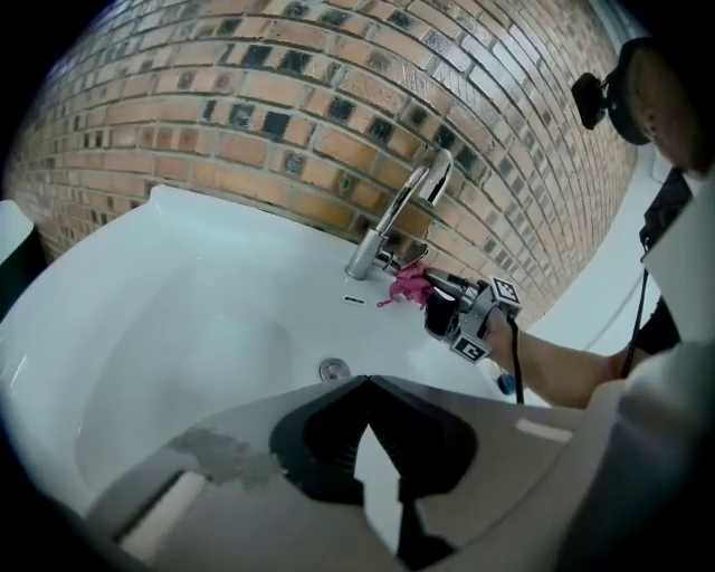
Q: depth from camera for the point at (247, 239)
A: 27.6 cm
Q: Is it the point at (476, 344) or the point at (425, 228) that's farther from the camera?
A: The point at (425, 228)
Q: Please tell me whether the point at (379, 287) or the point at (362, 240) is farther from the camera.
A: The point at (379, 287)
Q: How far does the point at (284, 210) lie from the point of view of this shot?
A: 31.1 cm
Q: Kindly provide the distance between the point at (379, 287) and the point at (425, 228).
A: 18.0 cm
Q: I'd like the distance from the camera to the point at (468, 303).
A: 25.6 cm
